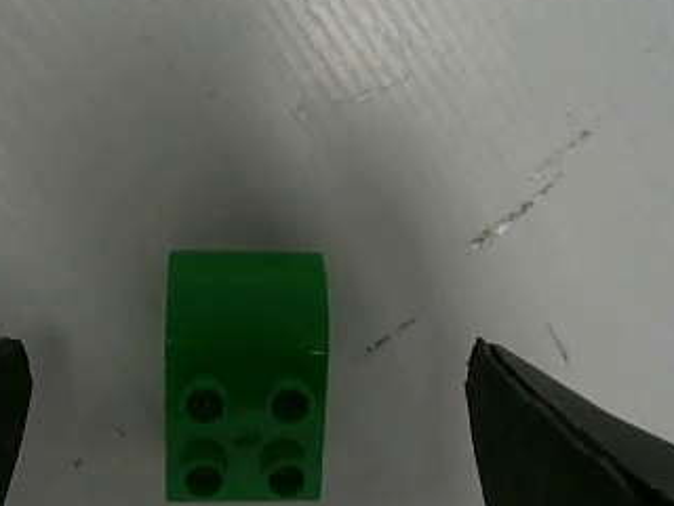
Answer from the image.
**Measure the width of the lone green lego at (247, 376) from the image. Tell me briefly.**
About 0.031 metres across.

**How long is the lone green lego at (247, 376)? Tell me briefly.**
around 0.050 metres

